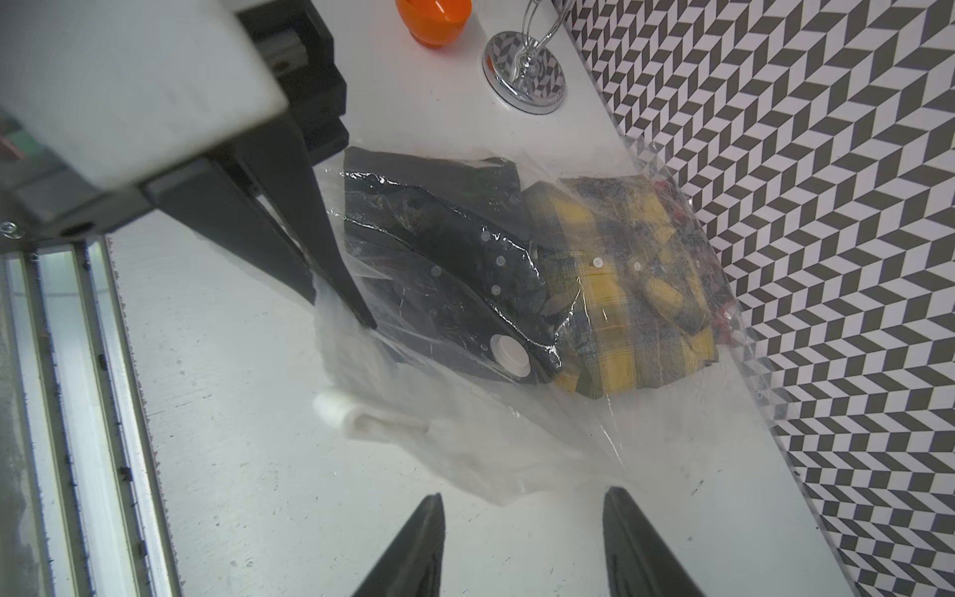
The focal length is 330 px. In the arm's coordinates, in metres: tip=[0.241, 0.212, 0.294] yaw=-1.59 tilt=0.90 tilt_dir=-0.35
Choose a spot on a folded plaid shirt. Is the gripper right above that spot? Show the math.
Folded plaid shirt: pixel (635, 289)
Spot straight below the gripper: (380, 457)
Gap right in the image ≈ 0.274 m
Gap up in the image ≈ 0.178 m
Image right, in the arm's axes = (cos(yaw), sin(yaw)) = (cos(-1.59), sin(-1.59)) = (-0.019, -1.000)
Image up, in the arm's axes = (-sin(yaw), cos(yaw)) = (1.000, -0.019)
Move = gap right · image right + gap up · image up = 0.274 · (-0.019, -1.000) + 0.178 · (1.000, -0.019) = (0.173, -0.277) m
New position = tip + move = (0.241, 0.212) + (0.173, -0.277) = (0.414, -0.065) m
Length of the move = √(0.173² + (-0.277)²) = 0.327 m
Lined up (within 0.02 m)? 0.327 ≥ 0.02, so no
